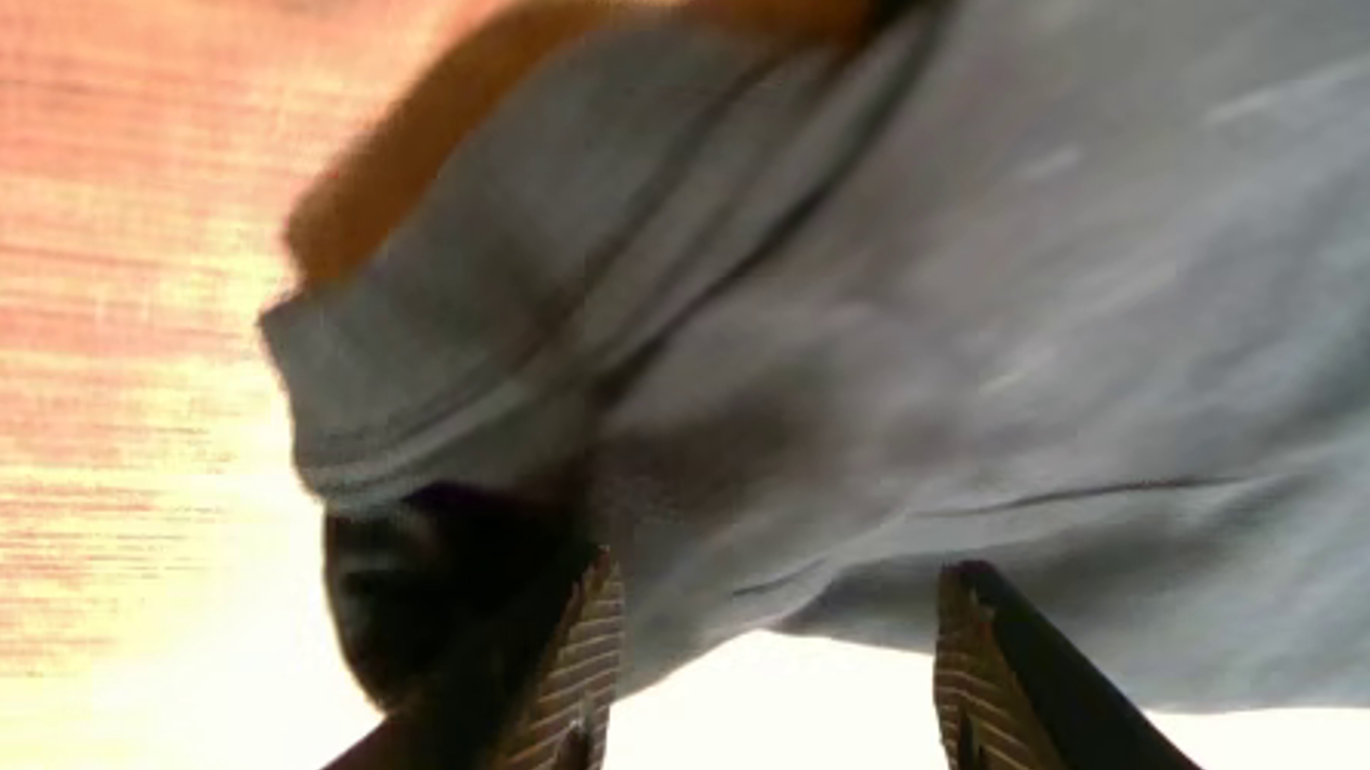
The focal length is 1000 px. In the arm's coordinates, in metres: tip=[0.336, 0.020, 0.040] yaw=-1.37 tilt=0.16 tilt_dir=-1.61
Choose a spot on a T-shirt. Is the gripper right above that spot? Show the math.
T-shirt: pixel (1202, 291)
Where the gripper would land: (725, 331)
Error right in the picture ≈ 0.071 m
Error up in the picture ≈ -0.001 m
Picture right, in the arm's axes = (cos(yaw), sin(yaw)) = (cos(-1.37), sin(-1.37)) = (0.199, -0.980)
Picture up, in the arm's axes = (-sin(yaw), cos(yaw)) = (0.980, 0.199)
Move = error right × picture right + error up × picture up = 0.071 × (0.199, -0.980) + (-0.001) × (0.980, 0.199) = (0.013, -0.070) m
New position = tip + move = (0.336, 0.020) + (0.013, -0.070) = (0.349, -0.050) m
Distance to move = √(0.013² + (-0.070)²) = 0.071 m
Lined up (within 0.02 m)? 0.071 ≥ 0.02, so no
